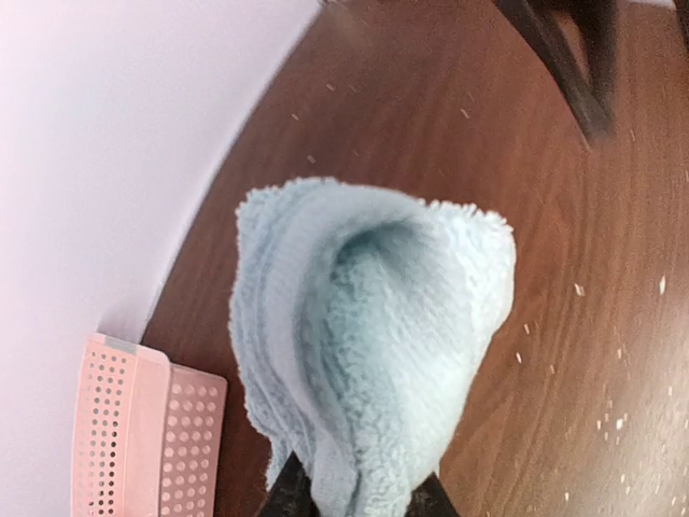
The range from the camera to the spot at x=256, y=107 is 47.8 centimetres.
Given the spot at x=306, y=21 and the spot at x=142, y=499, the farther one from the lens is the spot at x=306, y=21.
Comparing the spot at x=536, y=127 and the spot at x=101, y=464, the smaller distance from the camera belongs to the spot at x=536, y=127.
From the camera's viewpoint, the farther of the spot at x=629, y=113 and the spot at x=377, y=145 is the spot at x=377, y=145.
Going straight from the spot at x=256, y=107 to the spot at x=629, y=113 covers 46.5 centimetres.
